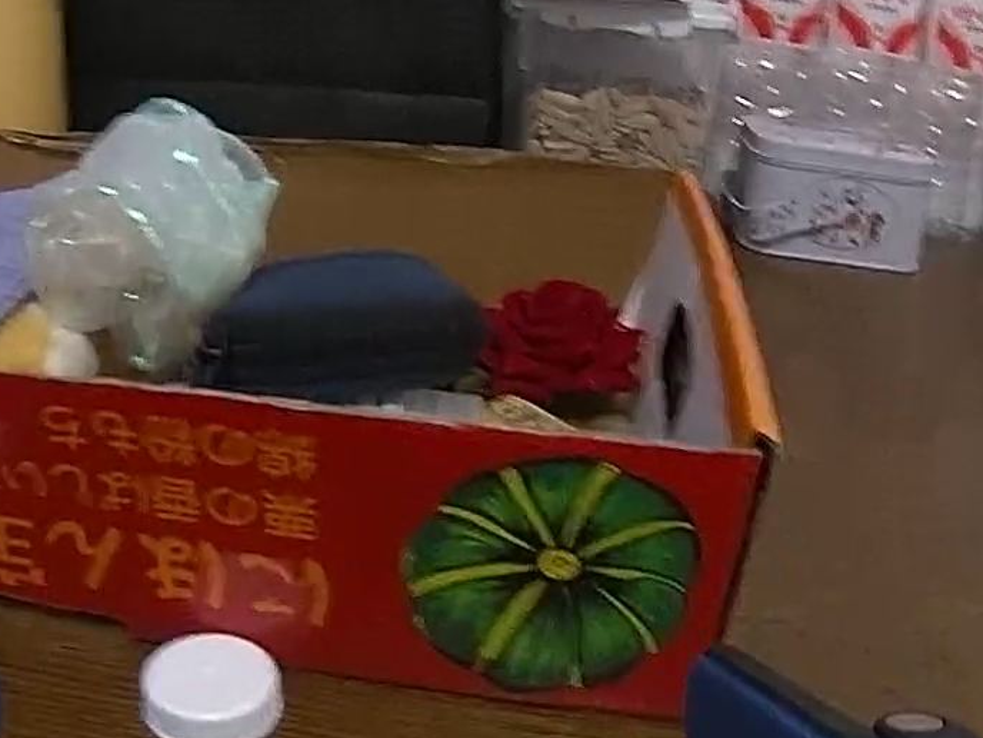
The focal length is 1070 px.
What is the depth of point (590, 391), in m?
0.34
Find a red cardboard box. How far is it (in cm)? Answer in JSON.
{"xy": [117, 502], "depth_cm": 22.2}
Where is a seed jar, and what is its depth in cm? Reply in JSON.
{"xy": [610, 87], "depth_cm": 51.9}
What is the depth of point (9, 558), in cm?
23.7
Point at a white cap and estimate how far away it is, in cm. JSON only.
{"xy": [210, 695], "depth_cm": 21.4}
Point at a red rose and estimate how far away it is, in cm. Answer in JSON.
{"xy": [560, 345], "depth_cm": 33.6}
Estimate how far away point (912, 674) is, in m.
0.23
